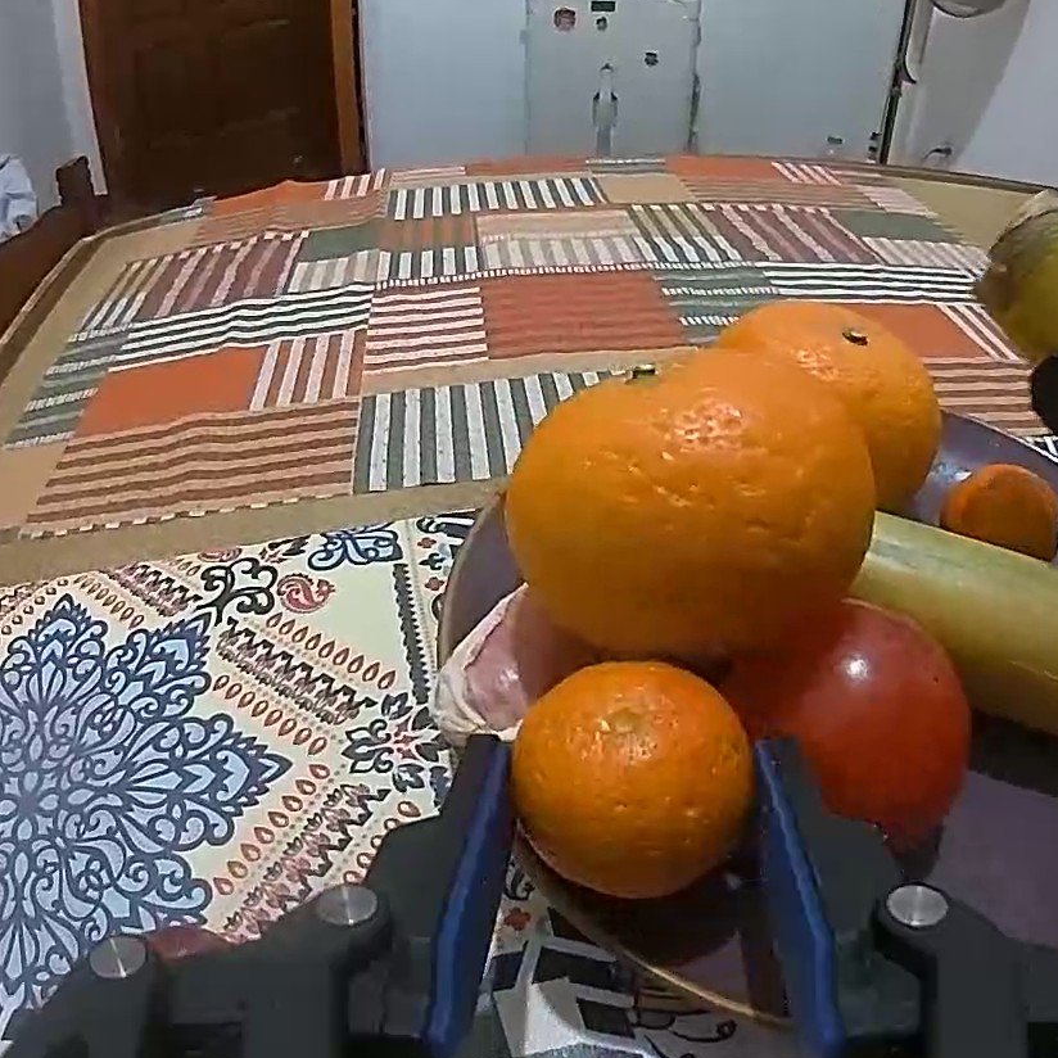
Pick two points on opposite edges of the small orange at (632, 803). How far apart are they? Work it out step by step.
Real span ≈ 3.5 cm
Endpoints: (632, 663), (632, 898)
Span in the image = 898 − 663 = 235 px
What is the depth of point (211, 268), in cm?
79.9
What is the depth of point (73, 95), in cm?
170.2
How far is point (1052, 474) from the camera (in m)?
0.218
